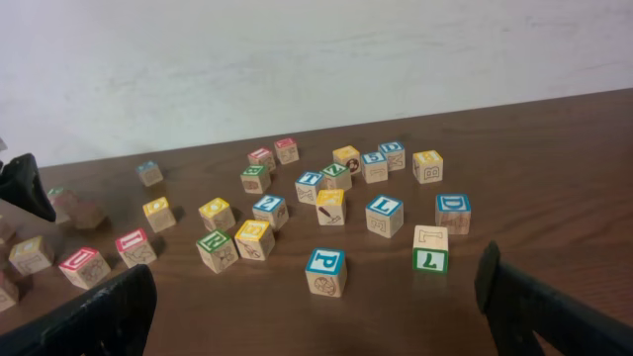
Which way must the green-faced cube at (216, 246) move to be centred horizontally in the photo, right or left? right
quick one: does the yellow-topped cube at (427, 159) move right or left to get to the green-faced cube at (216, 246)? left
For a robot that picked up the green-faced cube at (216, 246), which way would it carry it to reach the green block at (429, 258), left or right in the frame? right
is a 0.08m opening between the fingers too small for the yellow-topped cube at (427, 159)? No.
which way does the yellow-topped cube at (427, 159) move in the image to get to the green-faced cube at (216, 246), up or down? down
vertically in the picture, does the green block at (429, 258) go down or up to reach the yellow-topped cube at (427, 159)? up
